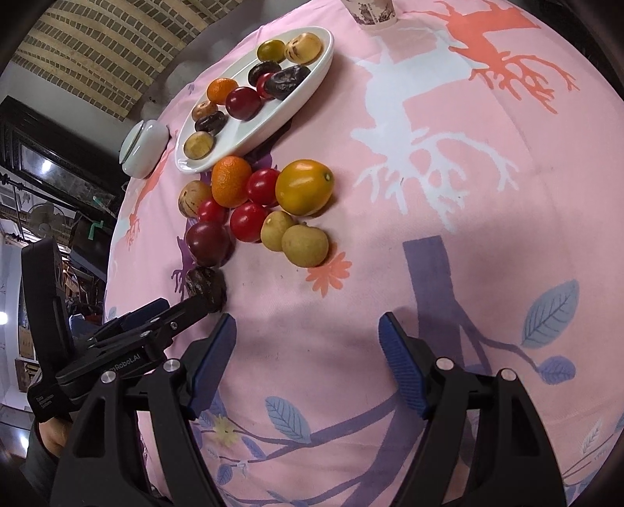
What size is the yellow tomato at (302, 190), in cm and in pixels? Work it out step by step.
Physical size ~ 3.7 cm
Edges: (294, 215), (313, 160)
Size in pixels = sqrt((313 - 294)**2 + (215 - 160)**2) = 58 px
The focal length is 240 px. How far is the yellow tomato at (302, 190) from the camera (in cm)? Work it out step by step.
Distance = focal length * physical size / size in pixels = 240 * 3.7 / 58 = 15.3 cm
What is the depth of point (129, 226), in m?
0.41
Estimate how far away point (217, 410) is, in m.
0.17
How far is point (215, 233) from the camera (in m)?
0.18
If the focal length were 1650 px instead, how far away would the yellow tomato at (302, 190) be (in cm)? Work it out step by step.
Distance = focal length * physical size / size in pixels = 1650 * 3.7 / 58 = 105.3 cm
